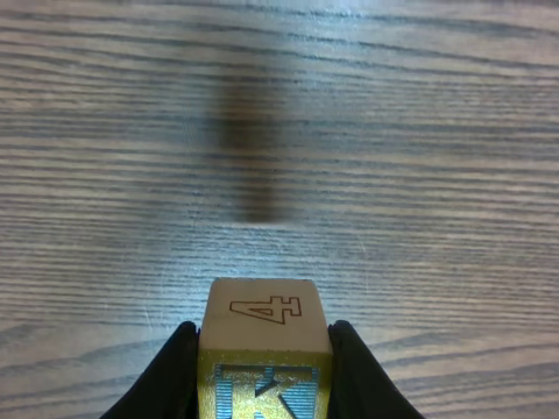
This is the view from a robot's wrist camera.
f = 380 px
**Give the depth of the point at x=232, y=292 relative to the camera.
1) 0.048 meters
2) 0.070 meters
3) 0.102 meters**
3) 0.102 meters

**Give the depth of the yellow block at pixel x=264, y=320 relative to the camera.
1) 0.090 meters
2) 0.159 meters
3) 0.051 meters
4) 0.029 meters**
1) 0.090 meters

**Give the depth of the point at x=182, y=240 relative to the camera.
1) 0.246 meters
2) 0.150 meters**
2) 0.150 meters

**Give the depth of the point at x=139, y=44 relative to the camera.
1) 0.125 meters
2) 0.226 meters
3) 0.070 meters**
1) 0.125 meters

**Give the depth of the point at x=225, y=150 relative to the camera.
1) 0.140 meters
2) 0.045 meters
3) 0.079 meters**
1) 0.140 meters

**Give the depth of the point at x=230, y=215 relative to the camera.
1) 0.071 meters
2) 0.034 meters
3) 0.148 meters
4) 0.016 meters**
3) 0.148 meters

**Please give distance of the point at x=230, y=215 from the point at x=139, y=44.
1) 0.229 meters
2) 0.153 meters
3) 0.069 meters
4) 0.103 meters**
3) 0.069 meters

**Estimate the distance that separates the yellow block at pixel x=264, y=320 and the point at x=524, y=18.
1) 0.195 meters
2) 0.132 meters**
2) 0.132 meters

